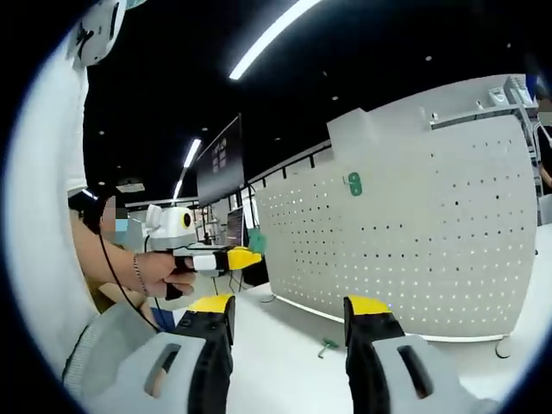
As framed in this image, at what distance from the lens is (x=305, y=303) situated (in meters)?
0.469

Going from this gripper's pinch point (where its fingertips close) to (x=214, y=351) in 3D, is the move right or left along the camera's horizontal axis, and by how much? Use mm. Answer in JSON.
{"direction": "left", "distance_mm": 41}

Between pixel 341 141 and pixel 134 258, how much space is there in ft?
10.322

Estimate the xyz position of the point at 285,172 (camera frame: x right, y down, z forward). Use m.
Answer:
(-0.032, -1.037, 4.752)

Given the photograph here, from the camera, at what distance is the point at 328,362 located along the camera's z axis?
24.2cm

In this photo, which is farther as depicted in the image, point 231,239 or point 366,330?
point 231,239

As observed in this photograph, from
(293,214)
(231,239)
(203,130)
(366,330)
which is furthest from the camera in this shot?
(203,130)

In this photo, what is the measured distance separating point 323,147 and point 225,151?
10.716 ft

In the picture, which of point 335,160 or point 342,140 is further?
point 342,140

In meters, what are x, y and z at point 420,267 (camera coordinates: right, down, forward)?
(0.224, 0.093, 0.234)

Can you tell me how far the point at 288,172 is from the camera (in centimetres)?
477.9

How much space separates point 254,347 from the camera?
0.317 metres

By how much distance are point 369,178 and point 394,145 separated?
78 millimetres

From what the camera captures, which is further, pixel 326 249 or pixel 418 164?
pixel 326 249

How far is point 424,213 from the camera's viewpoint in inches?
8.92

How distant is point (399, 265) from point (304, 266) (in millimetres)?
248

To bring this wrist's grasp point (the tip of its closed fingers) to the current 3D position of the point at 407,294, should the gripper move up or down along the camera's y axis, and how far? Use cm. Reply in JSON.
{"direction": "down", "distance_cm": 9.3}

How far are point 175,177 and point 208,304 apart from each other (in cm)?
512.0

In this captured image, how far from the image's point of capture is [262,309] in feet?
1.671

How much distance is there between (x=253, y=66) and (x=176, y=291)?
95.82 inches

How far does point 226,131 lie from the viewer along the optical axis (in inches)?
32.71

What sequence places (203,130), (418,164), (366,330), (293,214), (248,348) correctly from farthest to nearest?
(203,130), (293,214), (248,348), (418,164), (366,330)

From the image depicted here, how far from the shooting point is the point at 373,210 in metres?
0.300

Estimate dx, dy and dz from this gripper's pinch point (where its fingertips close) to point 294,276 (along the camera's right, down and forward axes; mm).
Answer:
(12, 126, 366)

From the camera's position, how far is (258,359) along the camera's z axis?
27.5cm

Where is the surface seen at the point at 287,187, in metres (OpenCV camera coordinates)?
(0.004, -0.065, 0.477)

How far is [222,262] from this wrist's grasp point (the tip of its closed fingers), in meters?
0.148
